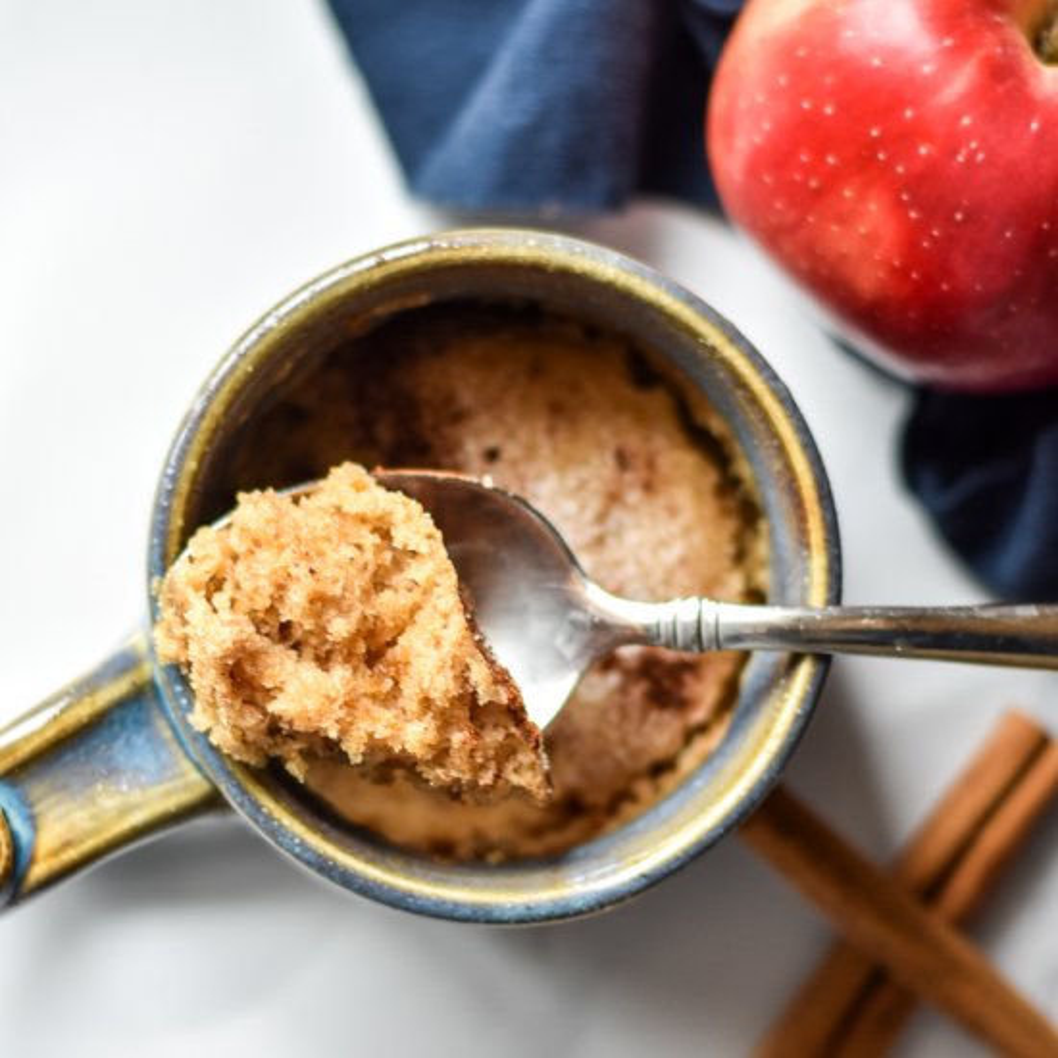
(1) wondering how long the cake crumb located at x=343, y=645 is
(1) 19 inches
(2) 2 inches
(3) 9 inches
(4) 4 inches
Solution: 2
(2) Am I right that the mug rim located at x=576, y=864 is wider than 5 inches?
(1) No
(2) Yes
Solution: 1
(3) Could you tell me whether the cake crumb located at x=343, y=645 would fit into a gap 4 inches wide?
(1) Yes
(2) No
Solution: 1
